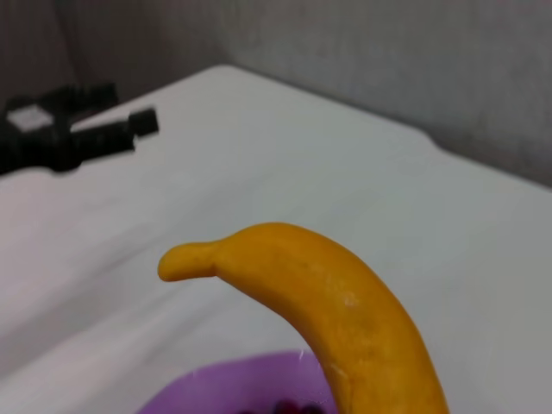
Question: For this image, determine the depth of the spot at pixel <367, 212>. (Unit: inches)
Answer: 21.2 inches

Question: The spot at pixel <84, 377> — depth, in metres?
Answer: 0.413 metres

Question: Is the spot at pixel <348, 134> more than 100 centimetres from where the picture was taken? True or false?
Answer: false

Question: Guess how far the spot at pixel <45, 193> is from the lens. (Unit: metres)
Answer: 0.644 metres

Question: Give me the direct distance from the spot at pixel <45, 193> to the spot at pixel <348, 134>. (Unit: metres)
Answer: 0.385 metres

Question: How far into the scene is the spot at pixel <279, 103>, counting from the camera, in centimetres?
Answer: 77.8 centimetres

